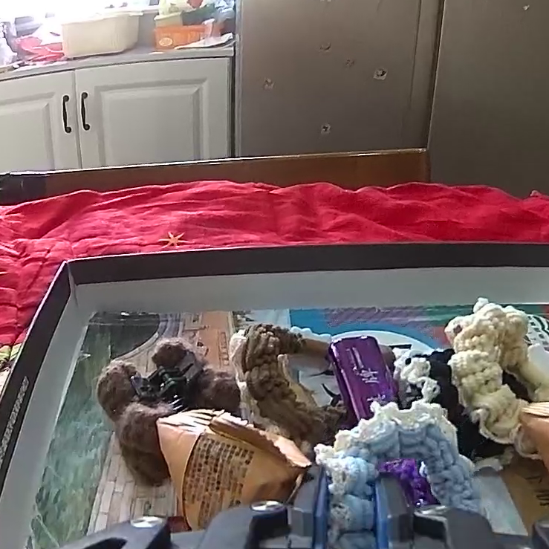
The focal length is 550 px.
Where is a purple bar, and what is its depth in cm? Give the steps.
Position in the image: (362, 371)
Edges: (338, 382), (388, 367)
Size in pixels = sqrt((388 - 338)**2 + (382 - 367)**2) = 52 px
True size ~ 2.1 cm
Distance from the camera = focal length * true size / size in pixels = 550 * 2.1 / 52 = 22.2 cm
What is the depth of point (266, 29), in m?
1.04
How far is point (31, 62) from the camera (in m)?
1.30
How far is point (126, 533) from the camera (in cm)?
8.7
